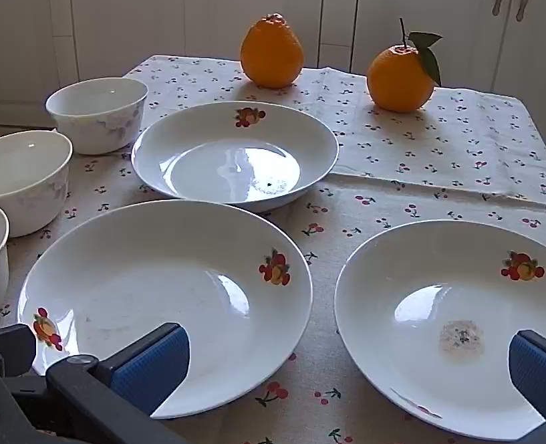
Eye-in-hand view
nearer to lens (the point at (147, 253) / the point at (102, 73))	The point at (147, 253).
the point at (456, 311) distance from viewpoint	31cm.
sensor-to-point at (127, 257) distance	34cm.
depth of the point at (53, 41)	139cm.
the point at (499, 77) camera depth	117cm.
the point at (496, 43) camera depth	112cm.
